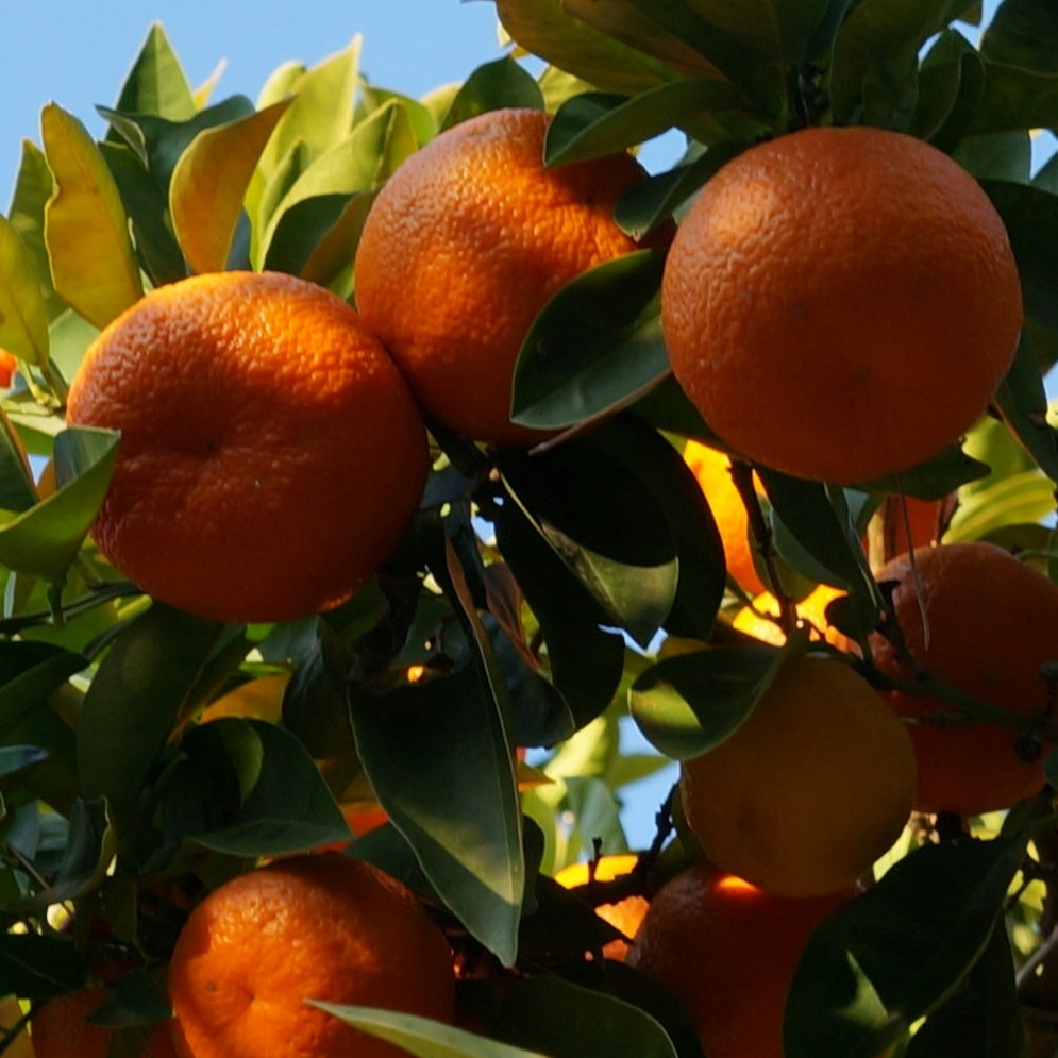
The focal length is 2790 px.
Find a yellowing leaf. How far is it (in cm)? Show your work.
Location: (85, 224)
Edge pixels: (53, 103), (108, 322)
Apparent size = sqrt((108 - 53)^2 + (322 - 103)^2) = 226 px
Real size: about 5.3 cm
Distance from the camera = focal length * real size / apparent size = 2790 * 5.3 / 226 = 65.4 cm
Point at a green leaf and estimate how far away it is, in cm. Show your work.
Location: (450, 793)
Edge pixels: (412, 685), (509, 963)
Apparent size = sqrt((509 - 412)^2 + (963 - 685)^2) = 294 px
Real size: about 6.1 cm
Distance from the camera = focal length * real size / apparent size = 2790 * 6.1 / 294 = 57.9 cm
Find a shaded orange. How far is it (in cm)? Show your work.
Location: (840, 303)
Edge pixels: (681, 380), (1003, 227)
Apparent size = sqrt((1003 - 681)^2 + (380 - 227)^2) = 357 px
Real size: about 6.9 cm
Distance from the camera = focal length * real size / apparent size = 2790 * 6.9 / 357 = 53.9 cm
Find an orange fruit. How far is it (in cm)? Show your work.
Location: (250, 444)
Edge pixels: (164, 288), (333, 604)
Apparent size = sqrt((333 - 164)^2 + (604 - 288)^2) = 358 px
Real size: about 7.6 cm
Distance from the camera = focal length * real size / apparent size = 2790 * 7.6 / 358 = 59.2 cm
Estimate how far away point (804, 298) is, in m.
0.535
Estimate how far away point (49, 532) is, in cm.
57.8
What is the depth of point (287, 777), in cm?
61.1
